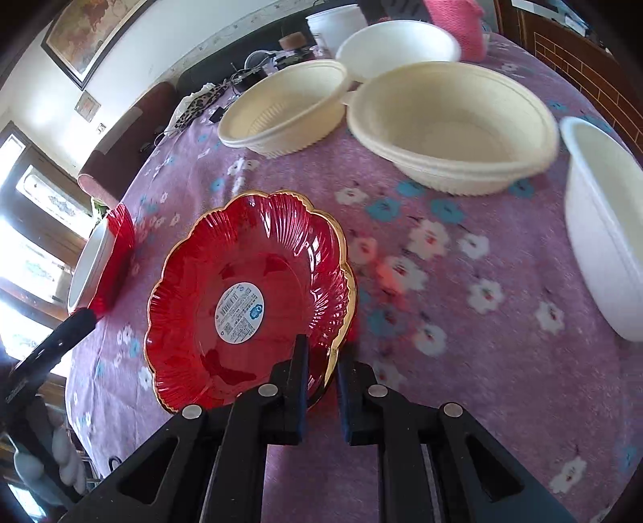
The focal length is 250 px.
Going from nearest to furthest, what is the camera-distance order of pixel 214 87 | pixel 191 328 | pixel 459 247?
pixel 459 247 < pixel 191 328 < pixel 214 87

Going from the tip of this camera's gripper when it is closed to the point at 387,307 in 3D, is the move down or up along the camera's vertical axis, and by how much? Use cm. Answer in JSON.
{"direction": "up", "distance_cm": 2.0}

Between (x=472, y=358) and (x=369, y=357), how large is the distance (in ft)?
0.175

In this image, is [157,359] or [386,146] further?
[157,359]

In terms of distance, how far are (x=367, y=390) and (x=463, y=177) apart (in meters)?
0.103

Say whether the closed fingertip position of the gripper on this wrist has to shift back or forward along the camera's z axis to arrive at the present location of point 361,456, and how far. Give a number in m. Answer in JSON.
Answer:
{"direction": "back", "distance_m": 0.031}

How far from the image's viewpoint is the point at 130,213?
0.345 meters

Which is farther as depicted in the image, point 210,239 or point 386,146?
point 210,239

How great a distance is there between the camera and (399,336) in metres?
0.119

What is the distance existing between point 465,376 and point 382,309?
0.057 metres

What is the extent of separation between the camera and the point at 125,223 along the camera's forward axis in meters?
0.247

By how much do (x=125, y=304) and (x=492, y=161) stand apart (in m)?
0.398

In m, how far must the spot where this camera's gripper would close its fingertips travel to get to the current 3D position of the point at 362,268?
0.050

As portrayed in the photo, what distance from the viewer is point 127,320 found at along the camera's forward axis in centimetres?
22.3

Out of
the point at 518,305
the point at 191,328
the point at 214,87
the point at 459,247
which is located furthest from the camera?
the point at 214,87

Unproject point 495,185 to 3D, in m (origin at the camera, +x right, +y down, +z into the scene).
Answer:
(0.107, -0.055, 0.112)

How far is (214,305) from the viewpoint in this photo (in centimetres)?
17.0

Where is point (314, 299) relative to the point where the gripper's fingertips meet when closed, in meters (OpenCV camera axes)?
(-0.003, -0.024, 0.008)

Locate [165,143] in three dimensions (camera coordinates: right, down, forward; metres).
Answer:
(-0.375, -0.332, 0.458)

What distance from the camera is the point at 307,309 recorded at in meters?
0.140

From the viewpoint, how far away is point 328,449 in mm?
105

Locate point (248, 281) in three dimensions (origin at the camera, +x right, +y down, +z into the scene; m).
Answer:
(-0.048, 0.003, 0.166)

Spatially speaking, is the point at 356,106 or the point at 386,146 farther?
the point at 356,106

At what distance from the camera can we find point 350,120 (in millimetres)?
132

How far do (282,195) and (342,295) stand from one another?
0.260ft

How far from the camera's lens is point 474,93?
4.83 inches
